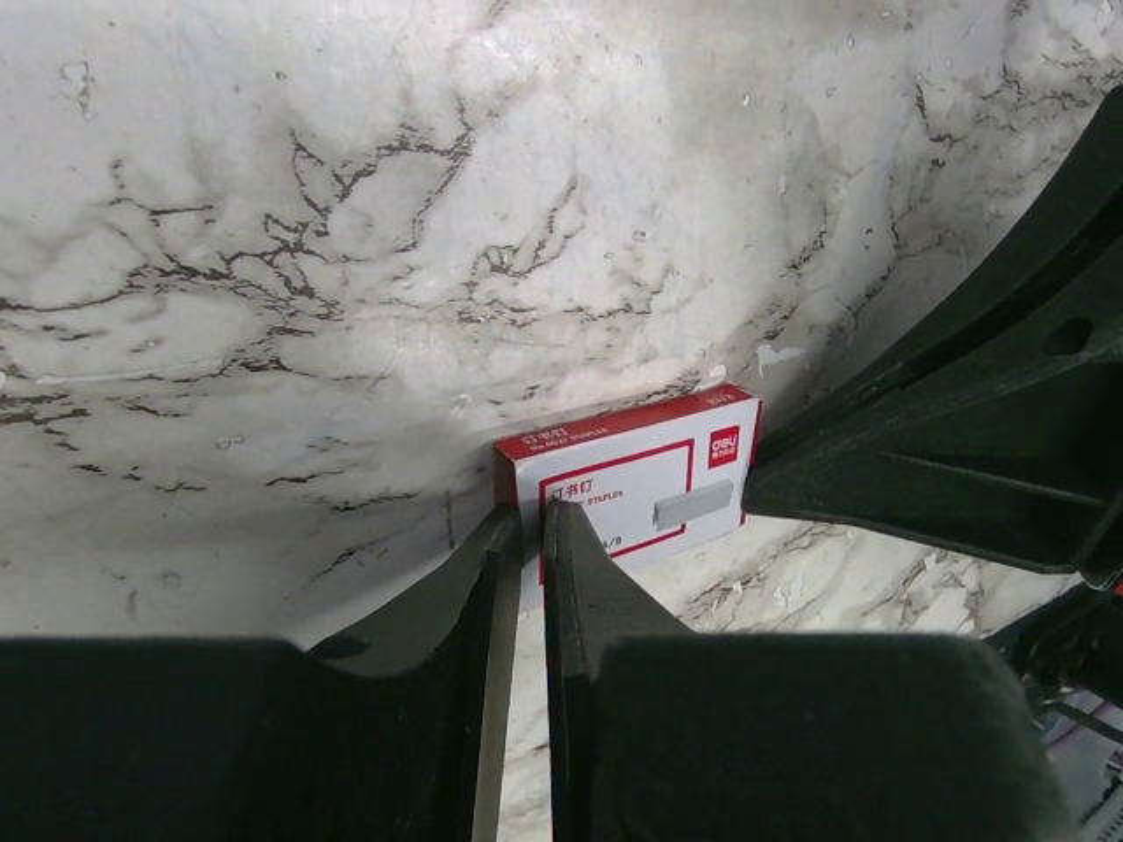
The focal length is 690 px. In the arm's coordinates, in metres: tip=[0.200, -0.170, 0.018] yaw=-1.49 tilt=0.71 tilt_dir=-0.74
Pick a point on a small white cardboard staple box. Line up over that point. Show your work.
Small white cardboard staple box: at (657, 472)
Spot straight below the gripper: (516, 500)
Offset right in the image: about 0.031 m
Offset up in the image: about 0.002 m
Image right, in the arm's axes = (cos(yaw), sin(yaw)) = (cos(-1.49), sin(-1.49)) = (0.081, -0.997)
Image up, in the arm's axes = (-sin(yaw), cos(yaw)) = (0.997, 0.081)
Move = offset right * image right + offset up * image up = 0.031 * (0.081, -0.997) + 0.002 * (0.997, 0.081) = (0.005, -0.031) m
Goal = tip + move = (0.200, -0.170) + (0.005, -0.031) = (0.205, -0.201) m
Distance to move = sqrt(0.005^2 + (-0.031)^2) = 0.031 m
Lined up to begin with (within 0.02 m)? 0.031 >= 0.02, so no
